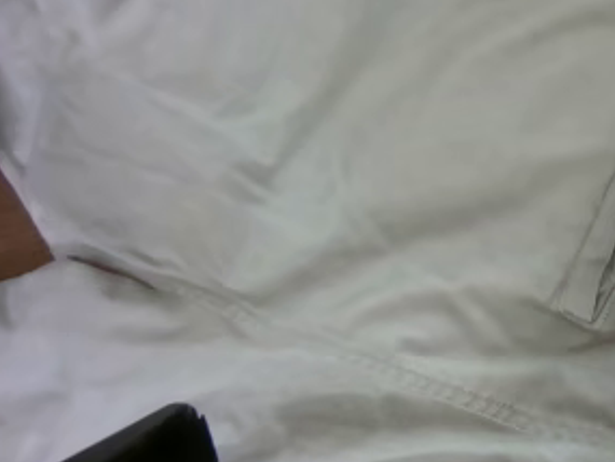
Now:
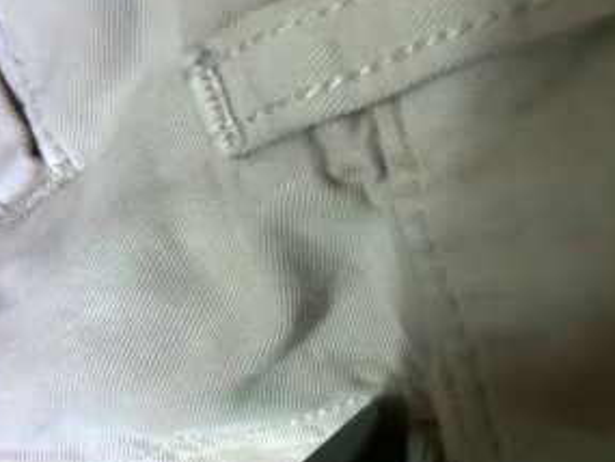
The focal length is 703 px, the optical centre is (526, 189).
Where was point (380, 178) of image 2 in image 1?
out of view
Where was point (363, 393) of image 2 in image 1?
out of view
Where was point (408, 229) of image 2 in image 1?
out of view
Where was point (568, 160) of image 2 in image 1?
out of view
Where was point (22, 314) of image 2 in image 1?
out of view
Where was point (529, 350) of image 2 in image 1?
out of view
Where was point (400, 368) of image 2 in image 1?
out of view
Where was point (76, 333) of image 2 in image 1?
out of view
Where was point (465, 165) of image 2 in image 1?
out of view
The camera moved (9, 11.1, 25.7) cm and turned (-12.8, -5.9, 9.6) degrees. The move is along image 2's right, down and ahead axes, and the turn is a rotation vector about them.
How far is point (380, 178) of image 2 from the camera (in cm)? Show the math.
Same point in image 1: out of view, so can't triangulate
Depth by eye ≈ 8.0 cm
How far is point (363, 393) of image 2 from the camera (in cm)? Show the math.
Same point in image 1: out of view, so can't triangulate
Depth by eye ≈ 9.5 cm
